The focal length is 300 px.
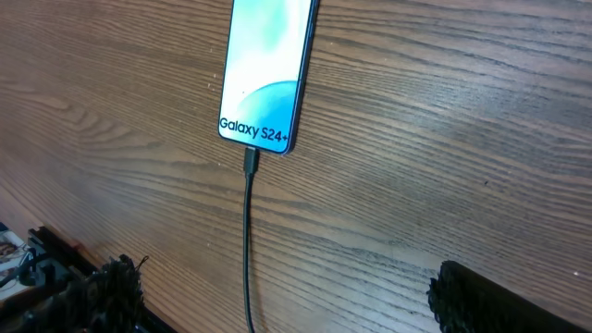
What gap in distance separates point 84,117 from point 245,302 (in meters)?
0.307

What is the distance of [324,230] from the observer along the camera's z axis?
235mm

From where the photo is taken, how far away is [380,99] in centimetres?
20.7

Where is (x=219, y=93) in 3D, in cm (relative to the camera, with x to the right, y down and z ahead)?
(-6.6, -6.4, 27.0)

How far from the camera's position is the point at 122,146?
0.346 m

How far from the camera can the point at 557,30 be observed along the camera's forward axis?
0.161m

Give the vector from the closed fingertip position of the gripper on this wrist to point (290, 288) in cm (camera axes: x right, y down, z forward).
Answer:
(-0.2, 6.9, 15.9)

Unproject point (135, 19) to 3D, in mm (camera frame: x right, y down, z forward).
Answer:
(-167, -154, 315)

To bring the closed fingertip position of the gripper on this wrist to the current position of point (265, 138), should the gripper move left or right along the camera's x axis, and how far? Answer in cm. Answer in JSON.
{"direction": "left", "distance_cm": 2.2}

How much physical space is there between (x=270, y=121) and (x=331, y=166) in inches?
2.33

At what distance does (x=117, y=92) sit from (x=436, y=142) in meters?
0.336

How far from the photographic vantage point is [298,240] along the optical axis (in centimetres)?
24.7

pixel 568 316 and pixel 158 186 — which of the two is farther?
pixel 158 186

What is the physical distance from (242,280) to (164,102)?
19.3 cm

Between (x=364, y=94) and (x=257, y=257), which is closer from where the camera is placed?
(x=364, y=94)

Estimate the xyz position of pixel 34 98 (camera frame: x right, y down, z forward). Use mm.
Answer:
(-378, -98, 435)

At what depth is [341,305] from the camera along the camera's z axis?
0.233 meters

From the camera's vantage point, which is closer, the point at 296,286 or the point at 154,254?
the point at 296,286

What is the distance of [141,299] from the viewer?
92 mm

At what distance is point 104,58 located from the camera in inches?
13.62

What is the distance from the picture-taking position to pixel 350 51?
214 mm

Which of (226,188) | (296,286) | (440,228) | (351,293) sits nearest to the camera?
(440,228)

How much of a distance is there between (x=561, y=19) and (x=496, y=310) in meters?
0.174

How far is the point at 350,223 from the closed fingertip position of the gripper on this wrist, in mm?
138

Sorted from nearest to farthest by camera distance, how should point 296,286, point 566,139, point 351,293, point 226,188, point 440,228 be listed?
point 566,139, point 440,228, point 351,293, point 296,286, point 226,188

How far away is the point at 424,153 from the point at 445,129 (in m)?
0.020

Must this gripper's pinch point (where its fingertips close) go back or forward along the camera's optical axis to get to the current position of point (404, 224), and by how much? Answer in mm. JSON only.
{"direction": "forward", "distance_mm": 113}
